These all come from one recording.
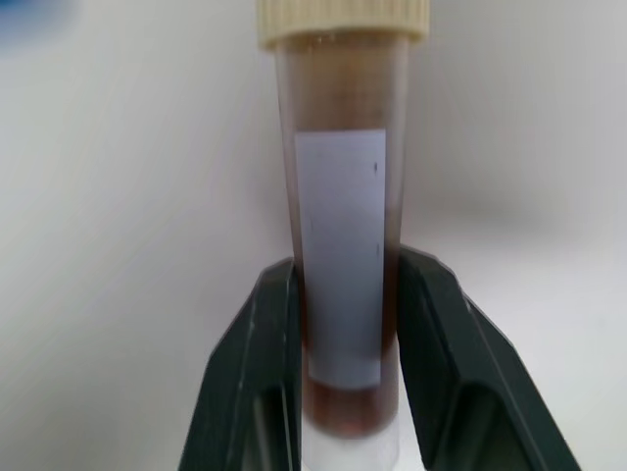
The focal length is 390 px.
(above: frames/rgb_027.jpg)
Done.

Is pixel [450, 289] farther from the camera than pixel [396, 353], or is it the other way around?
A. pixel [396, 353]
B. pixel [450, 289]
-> A
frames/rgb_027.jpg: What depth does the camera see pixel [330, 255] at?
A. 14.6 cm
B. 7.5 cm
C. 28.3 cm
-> B
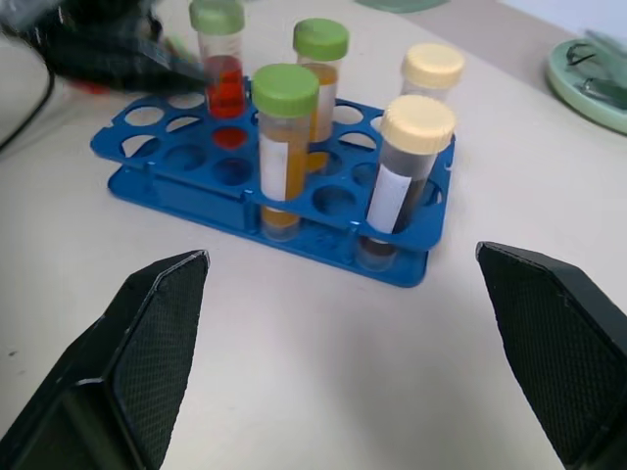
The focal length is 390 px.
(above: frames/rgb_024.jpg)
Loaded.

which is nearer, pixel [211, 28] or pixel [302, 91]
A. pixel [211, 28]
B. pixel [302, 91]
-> B
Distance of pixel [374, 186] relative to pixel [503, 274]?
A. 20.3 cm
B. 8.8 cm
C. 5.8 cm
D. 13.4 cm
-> D
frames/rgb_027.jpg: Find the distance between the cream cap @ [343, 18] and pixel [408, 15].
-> 1.2 cm
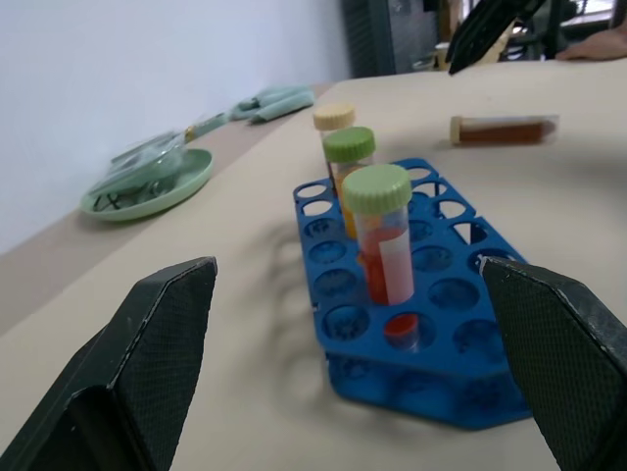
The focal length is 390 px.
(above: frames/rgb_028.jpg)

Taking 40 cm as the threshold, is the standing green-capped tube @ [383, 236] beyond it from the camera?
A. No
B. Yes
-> A
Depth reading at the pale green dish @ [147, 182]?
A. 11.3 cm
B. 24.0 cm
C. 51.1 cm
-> C
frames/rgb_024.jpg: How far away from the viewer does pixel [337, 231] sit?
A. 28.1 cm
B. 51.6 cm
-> A
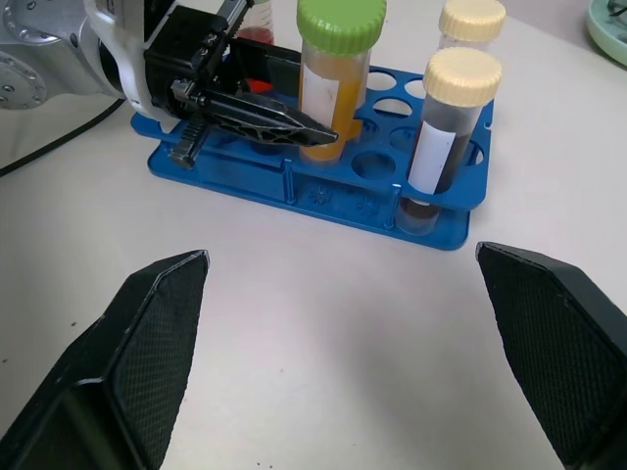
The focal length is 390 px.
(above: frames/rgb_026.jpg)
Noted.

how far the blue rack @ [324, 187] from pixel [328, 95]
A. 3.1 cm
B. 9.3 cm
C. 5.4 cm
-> B
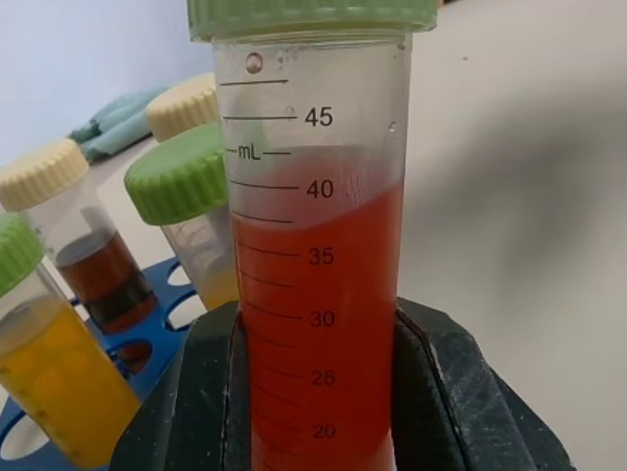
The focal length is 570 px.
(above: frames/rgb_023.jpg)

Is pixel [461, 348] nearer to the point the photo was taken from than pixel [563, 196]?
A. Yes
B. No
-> A
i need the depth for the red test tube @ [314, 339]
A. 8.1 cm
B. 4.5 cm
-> A
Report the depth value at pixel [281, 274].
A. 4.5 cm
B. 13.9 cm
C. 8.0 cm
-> C
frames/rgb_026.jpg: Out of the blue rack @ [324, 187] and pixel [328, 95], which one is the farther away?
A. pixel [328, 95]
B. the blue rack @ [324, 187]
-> B
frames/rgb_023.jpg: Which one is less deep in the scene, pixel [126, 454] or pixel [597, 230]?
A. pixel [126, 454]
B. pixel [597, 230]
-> A
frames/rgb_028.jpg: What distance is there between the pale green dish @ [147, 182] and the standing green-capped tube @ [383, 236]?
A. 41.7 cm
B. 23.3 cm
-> A
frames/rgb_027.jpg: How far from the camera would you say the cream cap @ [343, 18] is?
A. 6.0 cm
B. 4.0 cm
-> A
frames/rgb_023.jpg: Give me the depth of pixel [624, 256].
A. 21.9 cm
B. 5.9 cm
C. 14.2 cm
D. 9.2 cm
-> A
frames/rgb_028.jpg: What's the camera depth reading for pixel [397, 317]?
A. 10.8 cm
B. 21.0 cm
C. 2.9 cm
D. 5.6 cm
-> B
